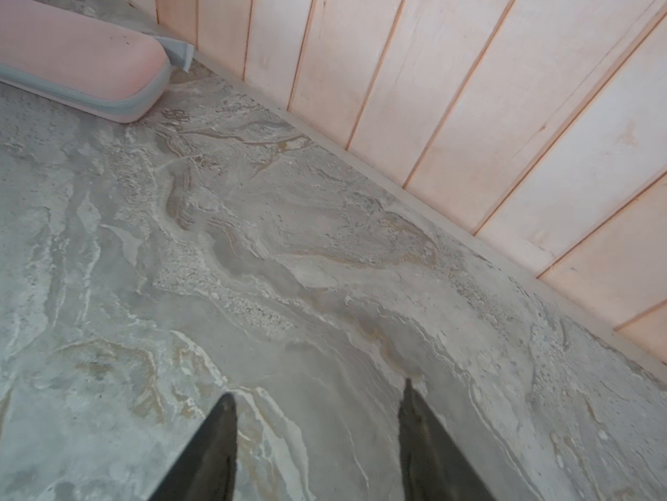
Prompt: Which horizontal and vertical shift centers the end effector on the pink case at x=87, y=63?
(A) 7.1 inches right, 2.6 inches down
(B) 7.1 inches right, 2.6 inches up
(C) 7.1 inches left, 2.6 inches down
(D) 7.1 inches left, 2.6 inches up
Response: D

Prompt: What's the range from the camera to the pink case at x=87, y=63?
(A) 36.5 inches
(B) 5.5 inches
(C) 10.4 inches
(D) 19.4 inches
Response: C

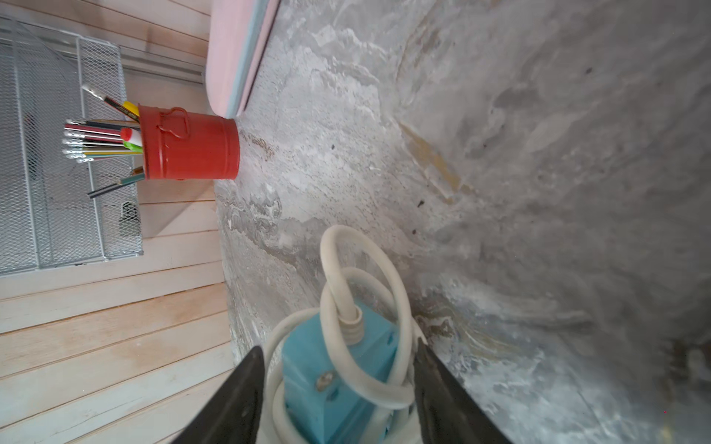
Prompt: Which horizontal and vertical shift centers the end effector on the red pencil bucket at x=191, y=142?
(A) 8.1 inches left, 1.0 inches up
(B) 8.1 inches right, 1.0 inches up
(C) 8.1 inches right, 1.0 inches down
(D) 8.1 inches left, 1.0 inches down
Response: A

Prompt: What's the range from the camera to the red pencil bucket at x=191, y=142?
(A) 13.2 inches
(B) 18.9 inches
(C) 6.4 inches
(D) 9.2 inches
Response: A

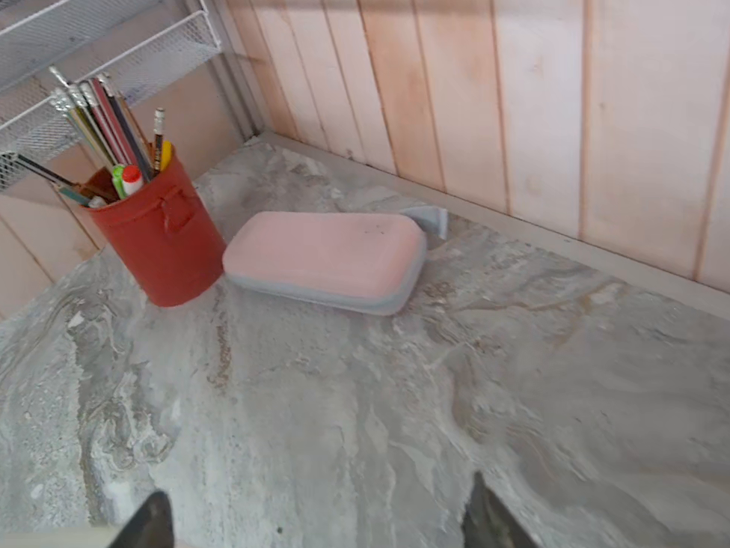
Prompt: What's the range from the camera to the red pencil cup at x=159, y=228?
(A) 8.0 inches
(B) 3.8 inches
(C) 17.1 inches
(D) 36.5 inches
Response: C

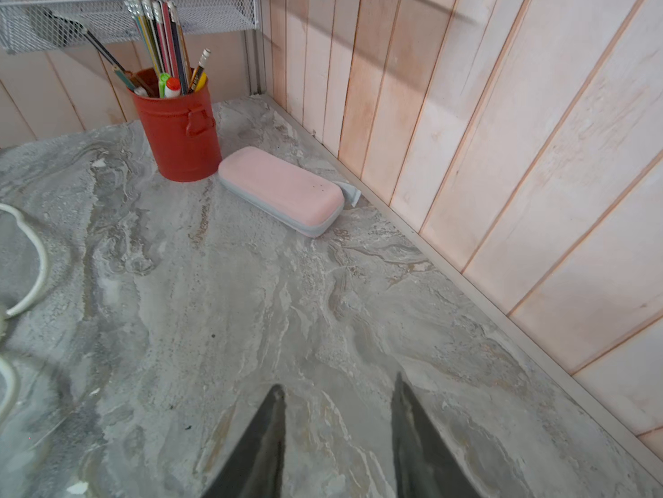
Prompt: What's the range from the camera to the pink case at x=294, y=194?
(A) 14.8 inches
(B) 24.4 inches
Response: A

